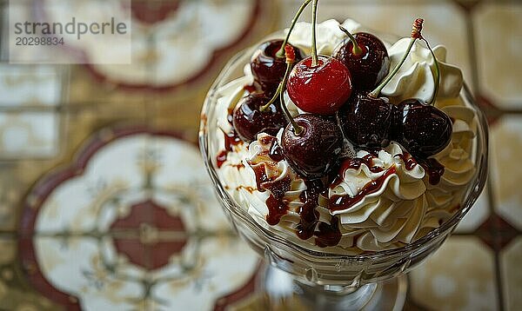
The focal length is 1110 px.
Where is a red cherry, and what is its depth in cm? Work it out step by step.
Position in the image: (319, 85)
Endpoints: (287, 86), (351, 84)
Size in pixels = √((351 − 287)² + (86 − 84)²) = 64 px
Physical size ≈ 2.3 cm
Distance = focal length × physical size / size in pixels = 1110 × 2.3 / 64 = 39.9 cm
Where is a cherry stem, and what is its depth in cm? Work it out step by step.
Position in the image: (404, 58)
Endpoints: (375, 97), (423, 20)
Size in pixels = √((423 − 375)² + (97 − 20)²) = 91 px
Physical size ≈ 3.2 cm
Distance = focal length × physical size / size in pixels = 1110 × 3.2 / 91 = 39.0 cm
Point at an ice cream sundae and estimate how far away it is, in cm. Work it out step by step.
Position in the image: (347, 138)
Endpoints: (217, 122), (470, 148)
Size in pixels = √((470 − 217)² + (148 − 122)²) = 254 px
Physical size ≈ 9.3 cm
Distance = focal length × physical size / size in pixels = 1110 × 9.3 / 254 = 40.6 cm
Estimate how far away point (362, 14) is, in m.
0.561
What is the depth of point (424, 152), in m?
0.402
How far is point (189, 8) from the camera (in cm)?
56.4
